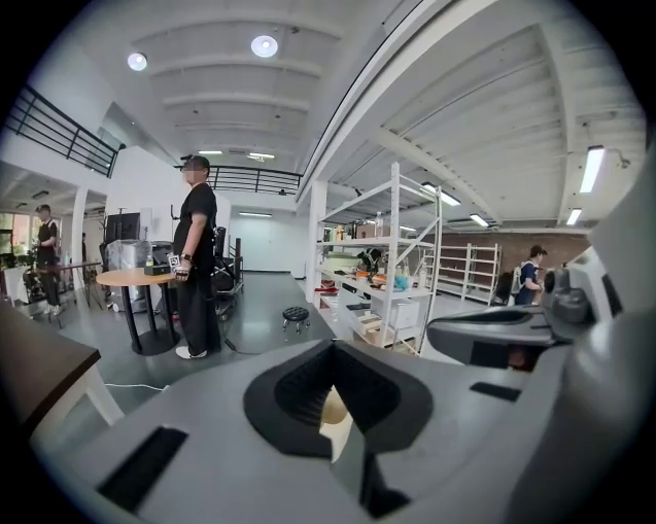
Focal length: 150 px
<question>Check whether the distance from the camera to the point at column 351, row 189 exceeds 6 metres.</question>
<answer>no</answer>
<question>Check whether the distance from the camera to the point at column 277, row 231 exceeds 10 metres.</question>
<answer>no</answer>
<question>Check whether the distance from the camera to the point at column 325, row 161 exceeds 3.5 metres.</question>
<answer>no</answer>
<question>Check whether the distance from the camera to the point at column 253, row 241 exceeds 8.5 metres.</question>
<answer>no</answer>
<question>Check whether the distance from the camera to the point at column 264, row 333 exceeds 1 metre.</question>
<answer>yes</answer>
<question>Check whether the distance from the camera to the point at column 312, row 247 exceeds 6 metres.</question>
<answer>no</answer>
